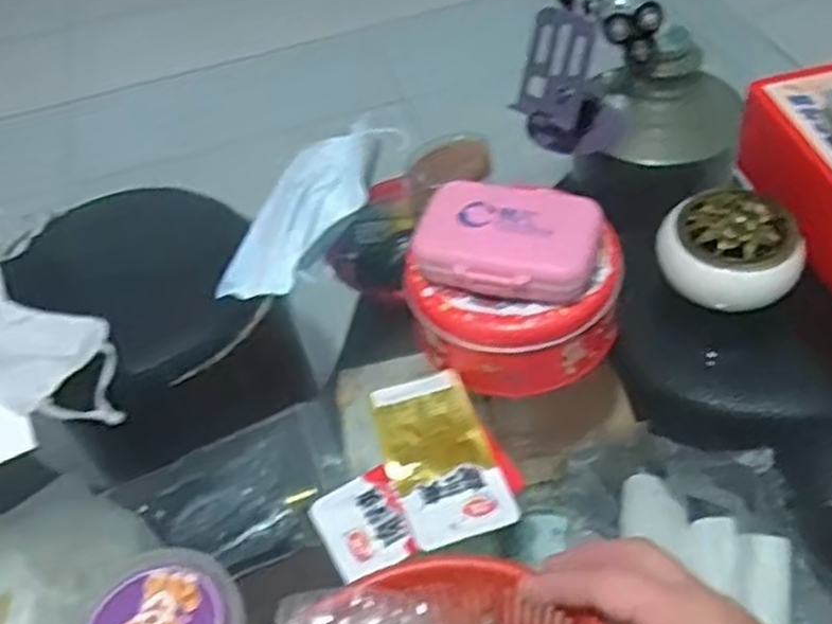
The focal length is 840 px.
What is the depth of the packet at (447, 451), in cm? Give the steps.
Edges: (415, 379), (469, 537)
Physical size ≈ 9.6 cm
Size in pixels = √((469 - 415)² + (537 - 379)²) = 167 px
Distance = focal length · physical size / size in pixels = 840 · 9.6 / 167 = 48.3 cm
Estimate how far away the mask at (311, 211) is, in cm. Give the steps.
Edges: (366, 123), (216, 297)
Physical size ≈ 17.8 cm
Size in pixels = √((366 - 216)² + (297 - 123)²) = 230 px
Distance = focal length · physical size / size in pixels = 840 · 17.8 / 230 = 65.0 cm
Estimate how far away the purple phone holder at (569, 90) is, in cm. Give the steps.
Edges: (566, 9), (566, 154)
Physical size ≈ 11.8 cm
Size in pixels = 154 - 9 = 145 px
Distance = focal length · physical size / size in pixels = 840 · 11.8 / 145 = 68.4 cm
